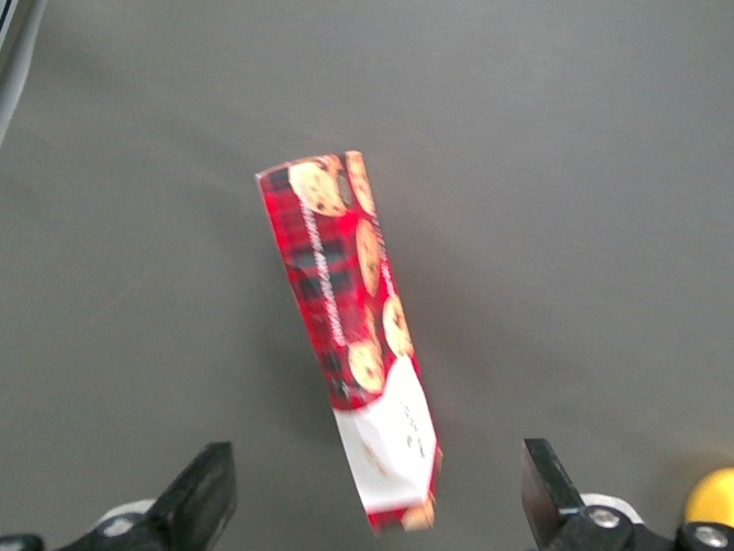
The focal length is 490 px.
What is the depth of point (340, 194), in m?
0.308
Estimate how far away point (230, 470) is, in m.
0.147
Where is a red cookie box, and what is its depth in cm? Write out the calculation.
Pixel: (356, 328)
Opposite edges: (307, 158), (407, 529)
Apparent span = sqrt((407 - 307)^2 + (529 - 158)^2) = 384 px
True span: about 23.8 cm
Distance = focal length * true span / apparent span = 490 * 23.8 / 384 = 30.4 cm
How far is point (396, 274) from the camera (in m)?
0.380
